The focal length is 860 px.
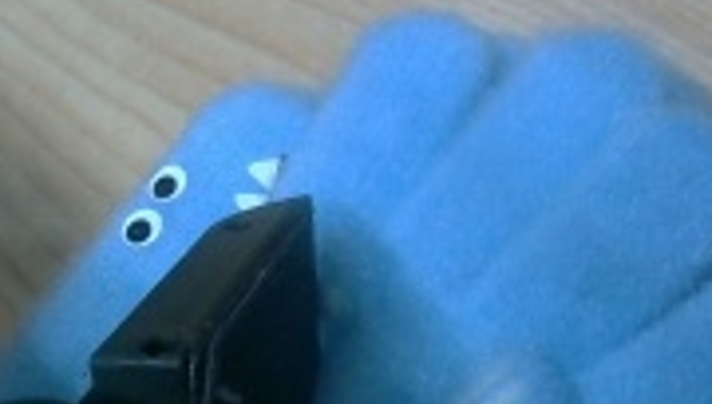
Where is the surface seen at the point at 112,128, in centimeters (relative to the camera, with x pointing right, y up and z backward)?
(-3.9, 1.2, -14.9)

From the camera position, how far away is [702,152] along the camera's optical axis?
0.084 meters

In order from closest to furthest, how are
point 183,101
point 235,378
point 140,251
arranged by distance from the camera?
point 235,378
point 140,251
point 183,101

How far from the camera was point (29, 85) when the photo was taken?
0.158 metres

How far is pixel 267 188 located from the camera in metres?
0.103

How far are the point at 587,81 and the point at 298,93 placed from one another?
0.126 ft

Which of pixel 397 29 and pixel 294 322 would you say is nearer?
pixel 294 322

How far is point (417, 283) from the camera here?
0.088 m

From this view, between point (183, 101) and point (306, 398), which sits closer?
point (306, 398)

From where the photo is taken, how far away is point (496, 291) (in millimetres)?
84

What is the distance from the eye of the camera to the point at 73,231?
0.464 ft

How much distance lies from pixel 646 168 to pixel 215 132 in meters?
0.052

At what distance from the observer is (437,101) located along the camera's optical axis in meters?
0.098

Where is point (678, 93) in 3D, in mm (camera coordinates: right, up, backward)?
(36, 12, -93)

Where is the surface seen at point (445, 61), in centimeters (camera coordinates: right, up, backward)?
(1.1, 1.6, -10.1)

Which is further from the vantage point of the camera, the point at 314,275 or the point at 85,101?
the point at 85,101

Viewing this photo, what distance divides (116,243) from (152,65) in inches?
2.16

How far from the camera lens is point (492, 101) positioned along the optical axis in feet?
0.316

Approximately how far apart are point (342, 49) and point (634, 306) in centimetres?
7.7

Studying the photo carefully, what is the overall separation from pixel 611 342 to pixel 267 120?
0.050 meters

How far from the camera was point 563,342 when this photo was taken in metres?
0.080

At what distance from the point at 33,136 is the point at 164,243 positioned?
60 millimetres

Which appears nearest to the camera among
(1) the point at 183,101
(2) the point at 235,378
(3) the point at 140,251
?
(2) the point at 235,378
